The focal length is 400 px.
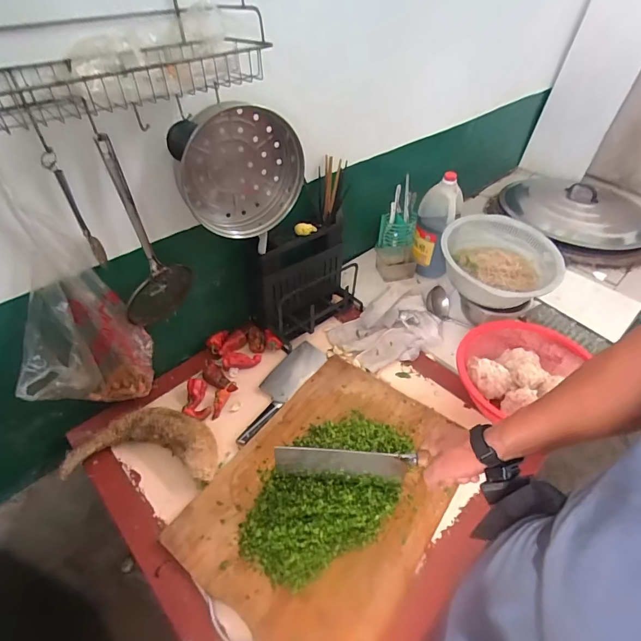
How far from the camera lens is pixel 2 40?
53.2cm

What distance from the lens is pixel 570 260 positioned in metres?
1.28

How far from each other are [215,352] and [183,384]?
0.376 ft

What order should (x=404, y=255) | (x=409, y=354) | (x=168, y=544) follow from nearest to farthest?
(x=168, y=544)
(x=409, y=354)
(x=404, y=255)

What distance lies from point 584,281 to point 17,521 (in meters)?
1.59

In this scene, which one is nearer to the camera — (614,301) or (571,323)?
(571,323)

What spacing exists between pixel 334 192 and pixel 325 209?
53 mm

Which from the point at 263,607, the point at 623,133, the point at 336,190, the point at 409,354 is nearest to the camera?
the point at 263,607

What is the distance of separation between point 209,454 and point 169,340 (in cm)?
36.6

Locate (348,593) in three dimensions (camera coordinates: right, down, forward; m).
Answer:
(0.042, 0.408, 0.595)

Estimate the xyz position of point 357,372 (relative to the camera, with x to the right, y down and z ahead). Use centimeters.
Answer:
(8.6, 12.1, 92.8)

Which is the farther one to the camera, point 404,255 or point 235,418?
point 404,255

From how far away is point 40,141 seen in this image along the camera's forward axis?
0.55 meters

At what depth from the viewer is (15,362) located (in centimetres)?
71.4

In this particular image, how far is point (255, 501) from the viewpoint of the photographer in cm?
70.4

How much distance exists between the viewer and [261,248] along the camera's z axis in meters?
0.89

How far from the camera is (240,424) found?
0.84m

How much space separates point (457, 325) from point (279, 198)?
1.822 feet

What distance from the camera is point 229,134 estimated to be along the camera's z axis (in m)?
0.74

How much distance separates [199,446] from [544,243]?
0.99 m

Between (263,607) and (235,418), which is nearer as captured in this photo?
(263,607)

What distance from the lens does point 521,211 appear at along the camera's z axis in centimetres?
148.3

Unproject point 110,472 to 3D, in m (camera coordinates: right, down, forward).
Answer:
(-0.408, 0.295, 0.775)
